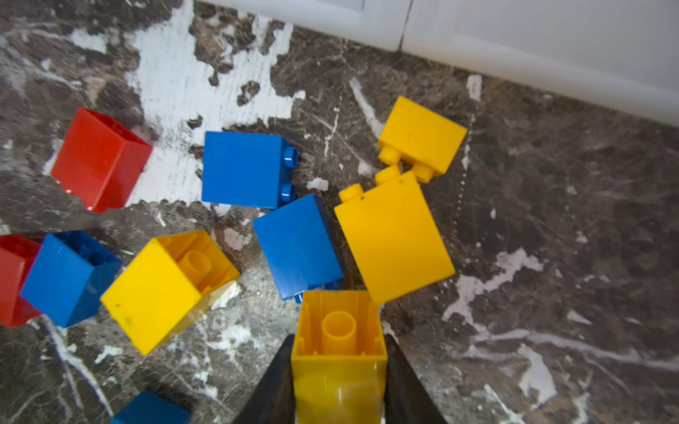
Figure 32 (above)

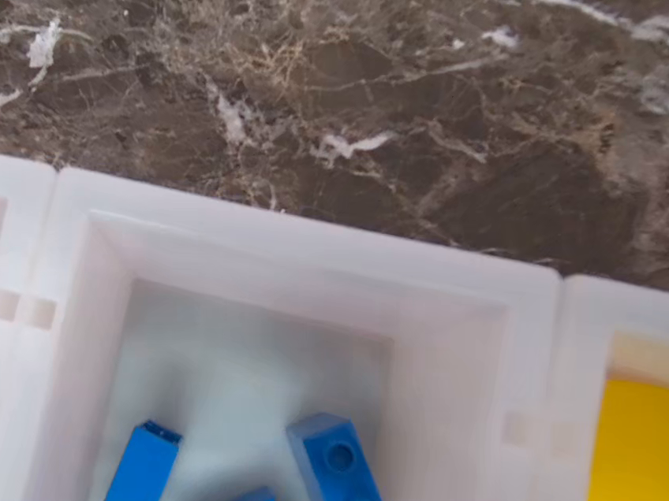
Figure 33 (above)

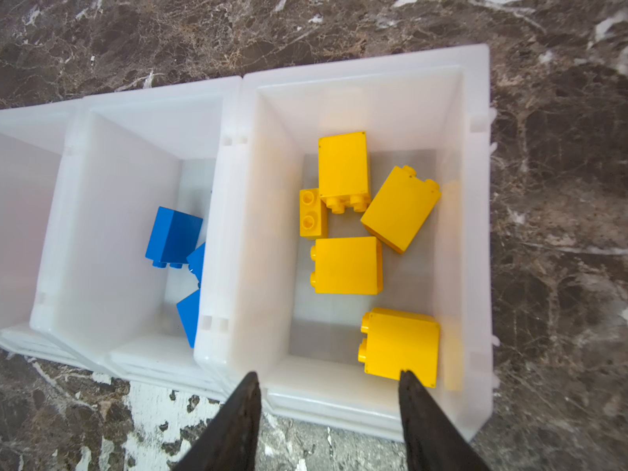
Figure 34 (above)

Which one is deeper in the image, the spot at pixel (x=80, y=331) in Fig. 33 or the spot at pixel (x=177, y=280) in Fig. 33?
the spot at pixel (x=177, y=280) in Fig. 33

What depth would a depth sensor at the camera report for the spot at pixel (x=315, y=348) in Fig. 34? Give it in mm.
Somewhere near 191 millimeters.

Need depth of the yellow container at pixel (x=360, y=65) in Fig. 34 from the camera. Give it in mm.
126 millimeters, roughly.

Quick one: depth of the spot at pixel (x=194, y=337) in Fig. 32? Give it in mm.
The depth is 136 millimeters.

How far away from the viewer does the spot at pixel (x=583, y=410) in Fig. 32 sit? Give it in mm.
I'd estimate 112 millimeters.

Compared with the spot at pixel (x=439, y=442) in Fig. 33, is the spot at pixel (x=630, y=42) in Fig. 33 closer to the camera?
No

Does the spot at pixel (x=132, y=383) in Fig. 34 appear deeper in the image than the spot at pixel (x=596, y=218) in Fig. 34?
Yes

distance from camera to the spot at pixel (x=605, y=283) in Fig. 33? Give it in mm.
142 millimeters, roughly.

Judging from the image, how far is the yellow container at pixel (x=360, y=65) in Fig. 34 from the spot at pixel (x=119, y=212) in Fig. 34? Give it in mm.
The distance is about 188 millimeters.

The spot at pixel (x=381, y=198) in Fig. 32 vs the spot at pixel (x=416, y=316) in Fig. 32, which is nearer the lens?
The spot at pixel (x=381, y=198) in Fig. 32 is in front.

